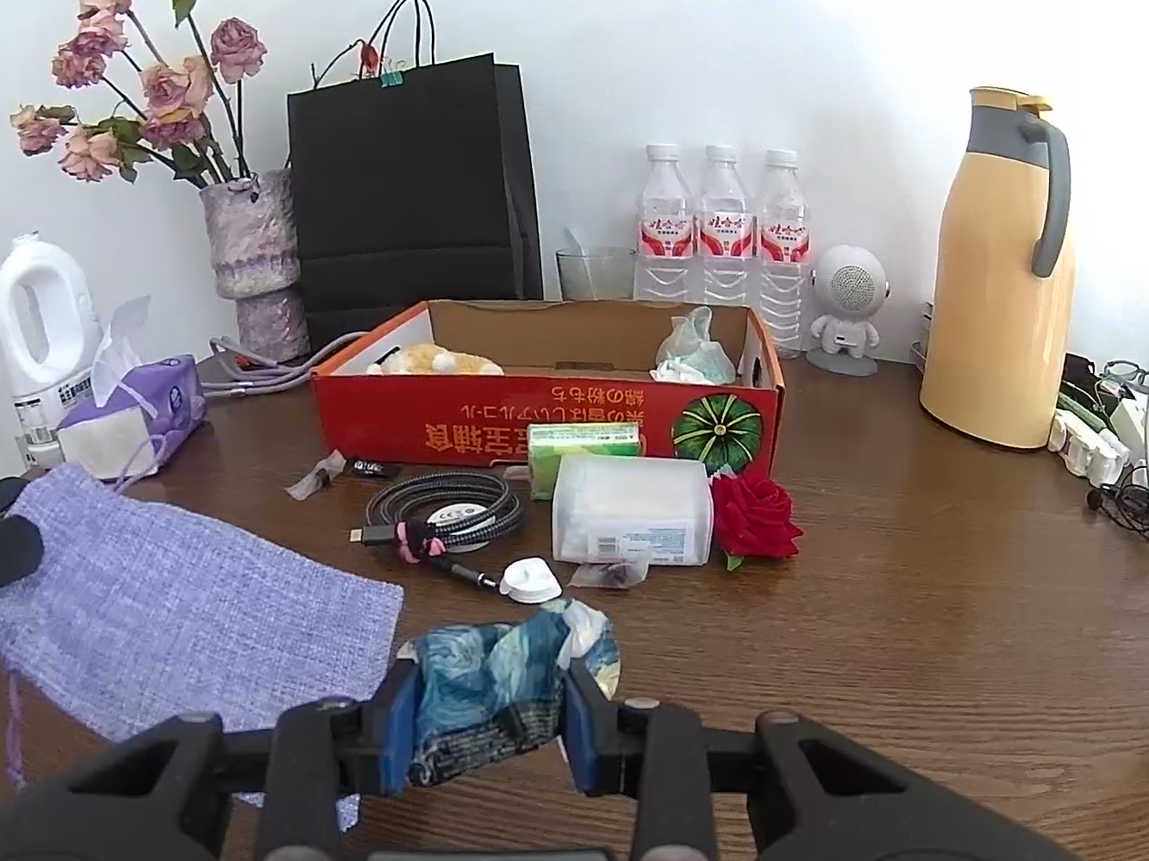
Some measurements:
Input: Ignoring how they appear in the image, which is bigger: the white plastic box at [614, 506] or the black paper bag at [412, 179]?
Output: The black paper bag.
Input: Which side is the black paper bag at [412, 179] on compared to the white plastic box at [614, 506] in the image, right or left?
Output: Left.
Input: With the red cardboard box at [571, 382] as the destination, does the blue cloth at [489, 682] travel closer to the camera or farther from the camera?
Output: Farther.
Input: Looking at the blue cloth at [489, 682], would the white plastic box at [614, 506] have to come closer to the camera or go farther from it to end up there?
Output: Closer.
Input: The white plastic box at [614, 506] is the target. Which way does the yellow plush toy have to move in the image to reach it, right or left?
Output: Right.
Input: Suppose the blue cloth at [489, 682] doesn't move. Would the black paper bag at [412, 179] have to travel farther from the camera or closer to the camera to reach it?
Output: Closer.
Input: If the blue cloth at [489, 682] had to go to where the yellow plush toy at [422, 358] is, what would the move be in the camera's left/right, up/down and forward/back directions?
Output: Left by 1.9 in; up by 5.9 in; forward by 12.2 in.
